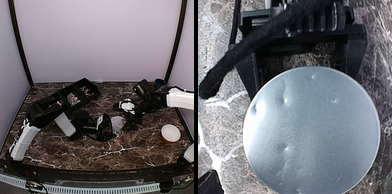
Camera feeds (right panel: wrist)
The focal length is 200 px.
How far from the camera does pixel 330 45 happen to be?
0.724 ft

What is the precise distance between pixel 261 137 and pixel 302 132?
0.080ft

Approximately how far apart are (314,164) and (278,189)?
0.027 meters

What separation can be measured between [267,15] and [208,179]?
0.126m

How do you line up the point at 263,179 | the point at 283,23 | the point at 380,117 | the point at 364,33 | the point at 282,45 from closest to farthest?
the point at 283,23 < the point at 263,179 < the point at 364,33 < the point at 282,45 < the point at 380,117

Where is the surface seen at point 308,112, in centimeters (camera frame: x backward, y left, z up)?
(-11.7, -0.8, -0.9)

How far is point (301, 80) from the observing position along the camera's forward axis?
0.119 m

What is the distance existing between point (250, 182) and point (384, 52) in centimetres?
22.1

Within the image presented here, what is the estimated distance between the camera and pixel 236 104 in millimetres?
212

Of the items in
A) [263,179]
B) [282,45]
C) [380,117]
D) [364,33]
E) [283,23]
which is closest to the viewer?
[283,23]

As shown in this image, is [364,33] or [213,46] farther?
[213,46]

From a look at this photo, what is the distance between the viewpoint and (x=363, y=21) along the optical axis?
225 millimetres

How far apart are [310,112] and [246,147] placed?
0.043 metres

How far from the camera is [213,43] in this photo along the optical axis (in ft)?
0.715

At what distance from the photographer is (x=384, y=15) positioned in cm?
22.6

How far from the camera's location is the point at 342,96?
0.118 metres

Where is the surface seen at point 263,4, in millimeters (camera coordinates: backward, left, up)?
(-224, 39, 114)

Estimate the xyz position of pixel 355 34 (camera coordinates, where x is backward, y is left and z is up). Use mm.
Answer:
(-153, -50, 51)

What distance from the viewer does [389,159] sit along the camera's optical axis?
21.0cm

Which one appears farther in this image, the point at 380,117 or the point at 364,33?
the point at 380,117

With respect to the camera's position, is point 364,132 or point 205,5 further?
point 205,5

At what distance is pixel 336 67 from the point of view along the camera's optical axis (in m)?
0.195

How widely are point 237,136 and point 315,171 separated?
0.122 metres
